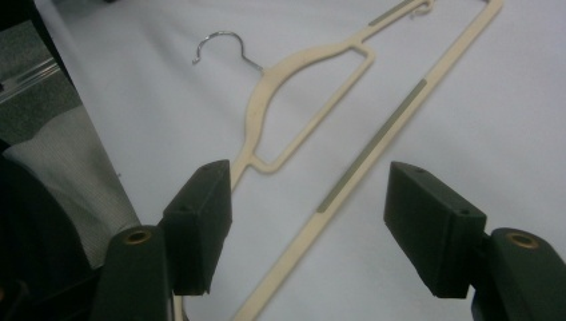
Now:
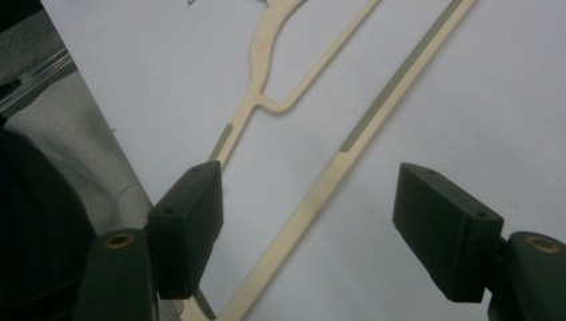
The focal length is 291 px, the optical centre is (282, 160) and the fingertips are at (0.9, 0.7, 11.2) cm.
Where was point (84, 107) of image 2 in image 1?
[89, 145]
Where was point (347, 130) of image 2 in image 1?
[324, 192]
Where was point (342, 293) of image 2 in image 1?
out of view
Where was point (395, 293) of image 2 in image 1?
out of view
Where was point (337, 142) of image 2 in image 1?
[314, 204]
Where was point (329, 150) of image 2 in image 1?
[308, 209]
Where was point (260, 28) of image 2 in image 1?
[255, 95]
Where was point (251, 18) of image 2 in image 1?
[247, 84]
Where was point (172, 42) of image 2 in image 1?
[176, 98]
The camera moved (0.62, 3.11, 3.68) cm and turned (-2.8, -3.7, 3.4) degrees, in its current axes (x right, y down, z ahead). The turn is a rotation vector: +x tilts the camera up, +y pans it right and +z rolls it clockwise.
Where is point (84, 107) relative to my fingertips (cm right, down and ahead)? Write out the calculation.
Same point in image 1: (89, 145)
Lens distortion: small
Without the rotation = (89, 145) rotated by (2.8, 3.7, -3.4) degrees = (114, 142)
Shift in y = 142 - 107 = 35 px
Pixels from centre = 142 - 160 = -18 px
Depth = (focal length · move down - pixels from centre · move ahead) / shift = (291 · 3.11 - (-18) · 3.68) / 35 = (905.01 - (-66.24)) / 35 = 971.25 / 35 = 27.8 cm
Right of the camera ≈ -19.1 cm
Down from the camera ≈ -5.1 cm
From the fingertips = (right, down, depth) - fingertips = (-19.1, -5.1, 27.8) - (0.9, 0.7, 11.2) = (-20.0, -5.8, 16.6) cm
Is that point where the fingertips would close? no
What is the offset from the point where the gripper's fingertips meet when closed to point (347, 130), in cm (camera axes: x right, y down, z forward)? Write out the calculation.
Same point in image 1: (324, 192)
Lens distortion: small
Without the rotation = (324, 192) rotated by (2.8, 3.7, -3.4) degrees = (345, 175)
Shift in y = 175 - 130 = 45 px
Pixels from centre = 175 - 160 = 15 px
Depth = (focal length · move down - pixels from centre · move ahead) / shift = (291 · 3.11 - 15 · 3.68) / 45 = (905.01 - 55.2) / 45 = 849.81 / 45 = 18.9 cm
Right of the camera = (x - centre x) · depth / focal length = (347 - 282) · 18.9 / 291 = 4.2 cm
Down from the camera = (y - centre y) · depth / focal length = (130 - 160) · 18.9 / 291 = -1.9 cm
From the fingertips = (right, down, depth) - fingertips = (4.2, -1.9, 18.9) - (0.9, 0.7, 11.2) = (3.3, -2.6, 7.7) cm
Is that point where the fingertips would close? no
